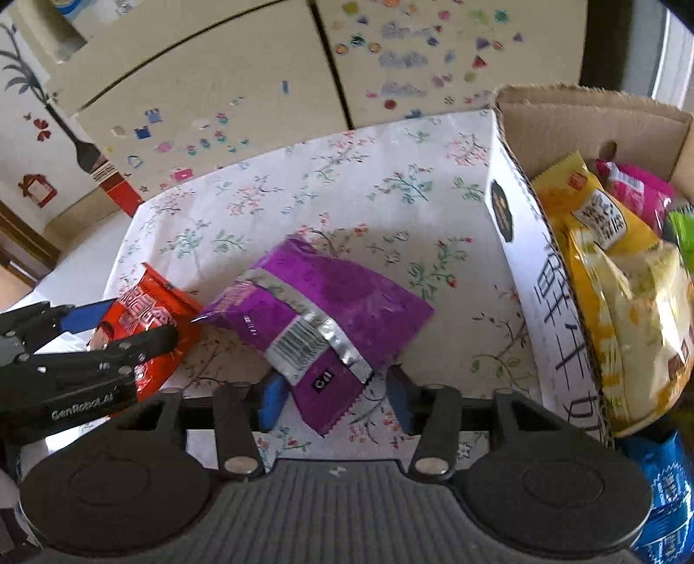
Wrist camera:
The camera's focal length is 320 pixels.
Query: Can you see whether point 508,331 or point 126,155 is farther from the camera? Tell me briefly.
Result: Point 126,155.
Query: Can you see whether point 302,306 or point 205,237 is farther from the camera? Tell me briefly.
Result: Point 205,237.
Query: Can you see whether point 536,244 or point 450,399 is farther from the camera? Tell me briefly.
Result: Point 536,244.
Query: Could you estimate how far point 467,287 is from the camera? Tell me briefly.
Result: The depth is 17.9 centimeters.
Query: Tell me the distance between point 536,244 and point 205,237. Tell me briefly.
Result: They're about 25.2 centimeters apart.
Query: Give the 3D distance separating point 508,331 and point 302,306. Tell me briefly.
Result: roughly 11.2 centimeters
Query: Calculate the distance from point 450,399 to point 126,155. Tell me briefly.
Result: Looks like 37.8 centimeters.
